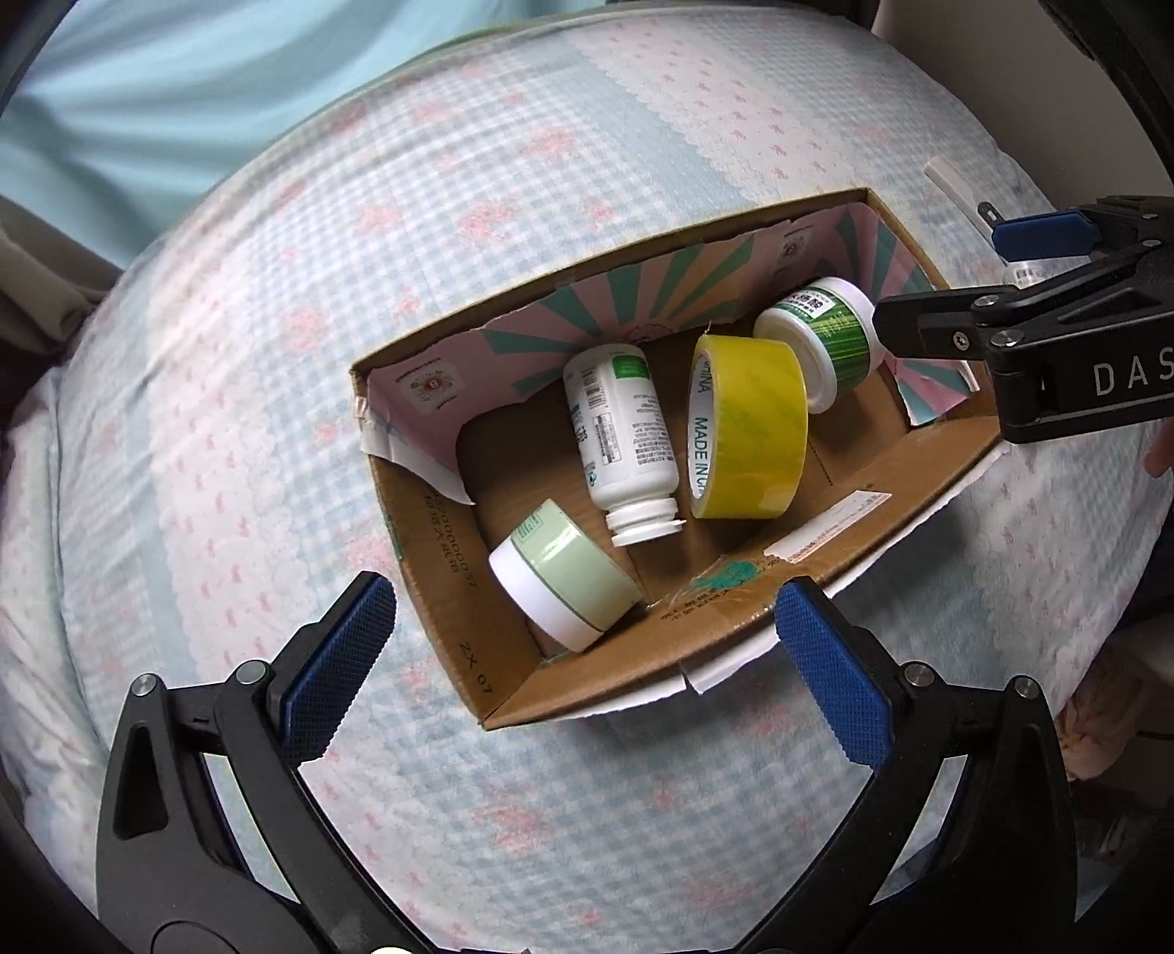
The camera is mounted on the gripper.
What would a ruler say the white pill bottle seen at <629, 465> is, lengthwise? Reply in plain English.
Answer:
About 105mm.
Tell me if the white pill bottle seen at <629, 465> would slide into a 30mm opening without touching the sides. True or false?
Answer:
false
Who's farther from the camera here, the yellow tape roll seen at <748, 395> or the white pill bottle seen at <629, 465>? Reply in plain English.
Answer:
Looks like the white pill bottle.
